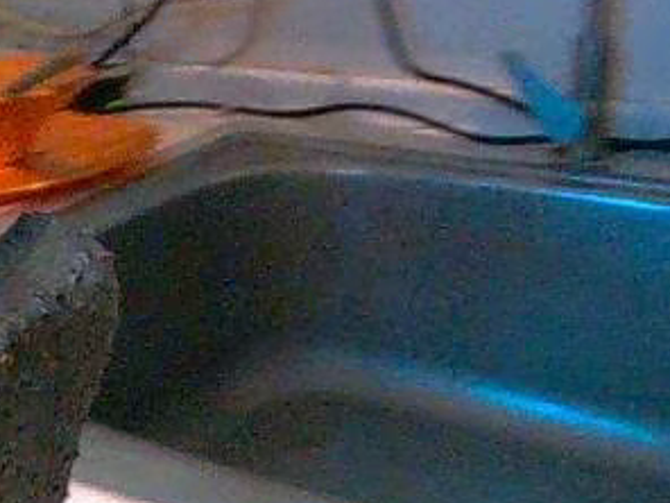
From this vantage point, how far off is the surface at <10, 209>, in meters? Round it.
Around 0.54 m.
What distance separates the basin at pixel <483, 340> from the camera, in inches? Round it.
Its depth is about 24 in.
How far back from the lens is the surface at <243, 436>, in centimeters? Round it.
It's roughly 61 cm from the lens.
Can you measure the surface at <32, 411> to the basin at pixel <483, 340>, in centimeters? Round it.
It comes to 55 cm.
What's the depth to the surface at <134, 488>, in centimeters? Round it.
It's roughly 28 cm from the lens.
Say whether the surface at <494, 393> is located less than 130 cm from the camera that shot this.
Yes.
